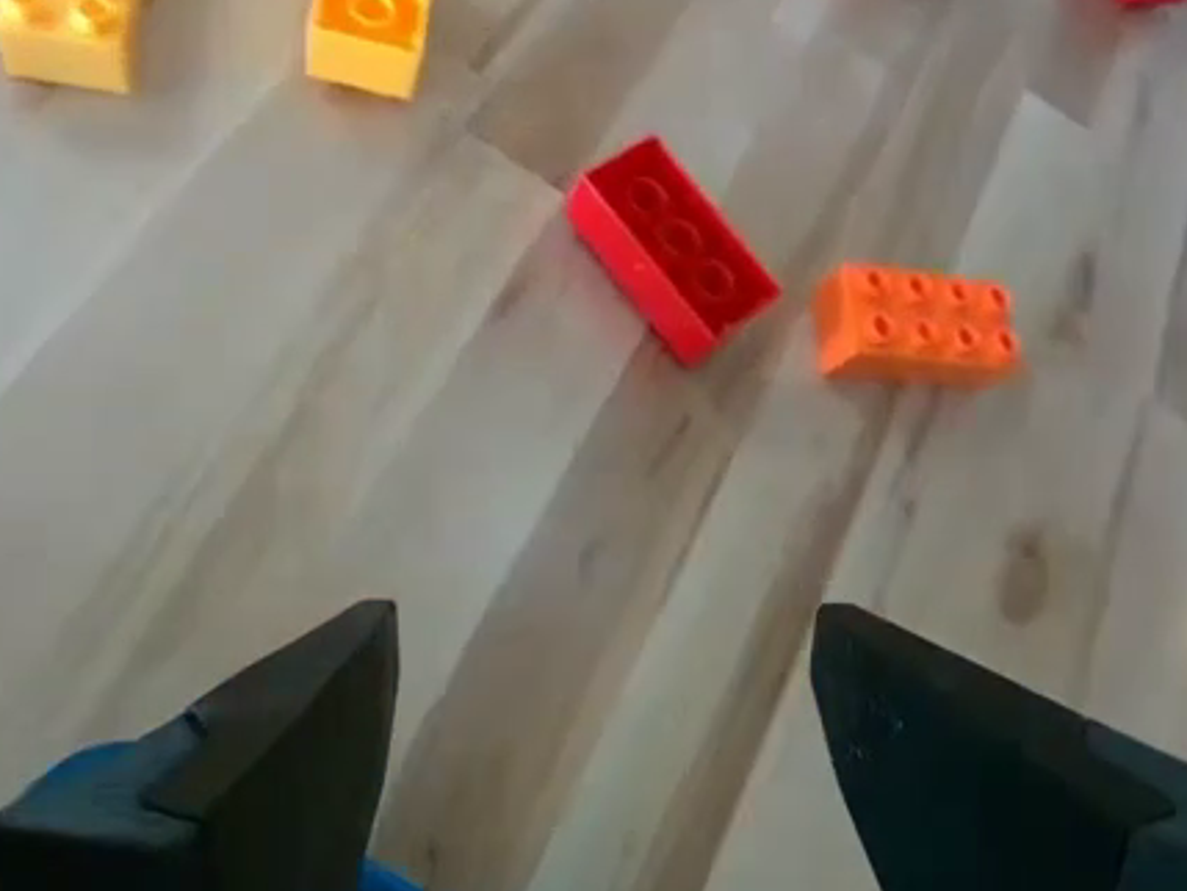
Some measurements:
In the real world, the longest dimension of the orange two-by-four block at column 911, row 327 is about 2.5 inches.
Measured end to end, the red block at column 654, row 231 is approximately 2.5 inches.
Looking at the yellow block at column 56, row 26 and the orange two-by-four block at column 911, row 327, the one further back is the orange two-by-four block.
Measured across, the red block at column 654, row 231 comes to 1.4 inches.
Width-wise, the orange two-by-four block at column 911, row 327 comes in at 1.4 inches.
